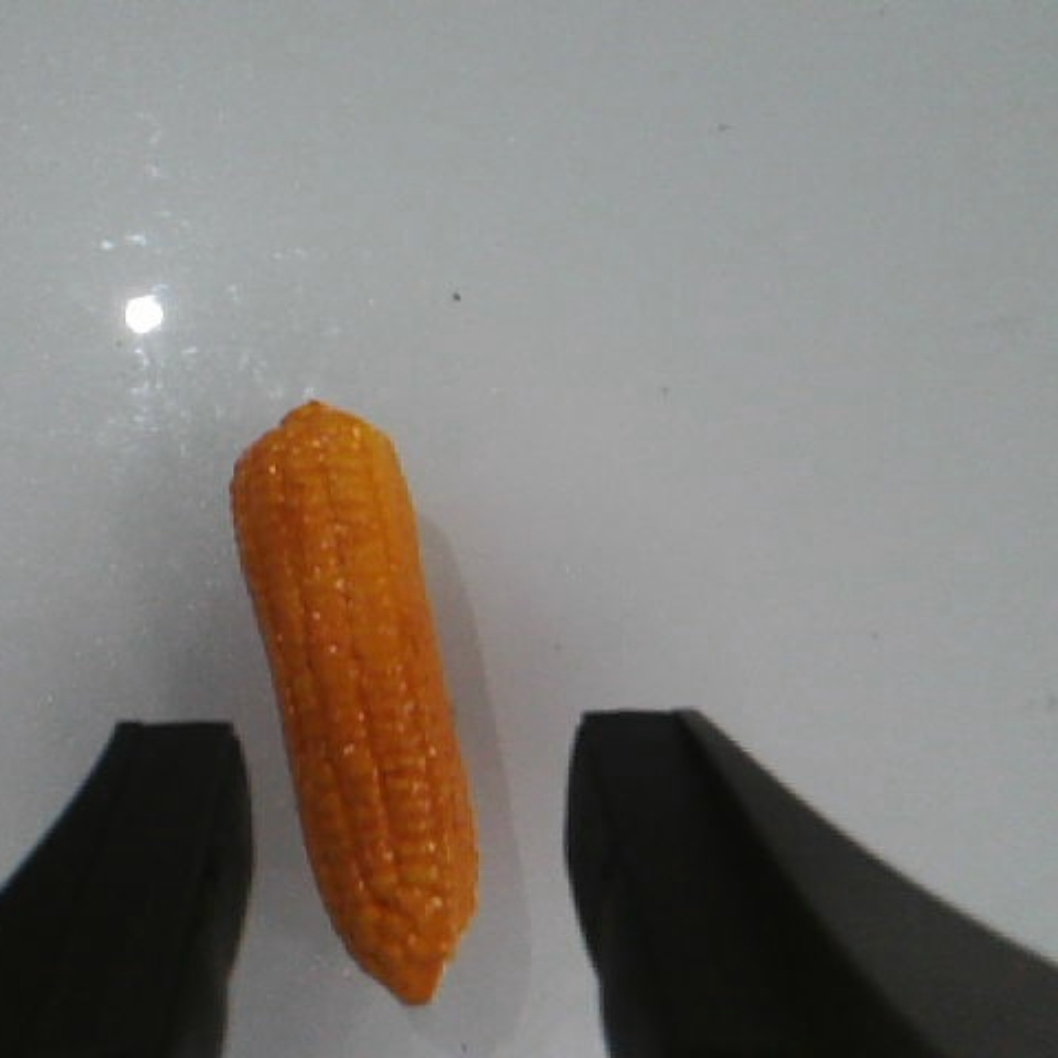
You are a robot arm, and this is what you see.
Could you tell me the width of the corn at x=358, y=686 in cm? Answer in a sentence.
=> To grasp the corn at x=358, y=686, the gripper must open about 3.9 cm.
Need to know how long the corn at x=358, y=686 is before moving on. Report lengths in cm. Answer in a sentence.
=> The object referred to as the corn at x=358, y=686 is roughly 13.7 cm long.
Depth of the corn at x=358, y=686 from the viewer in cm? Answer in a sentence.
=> In this image, the depth of the corn at x=358, y=686 is roughly 24.5 cm.
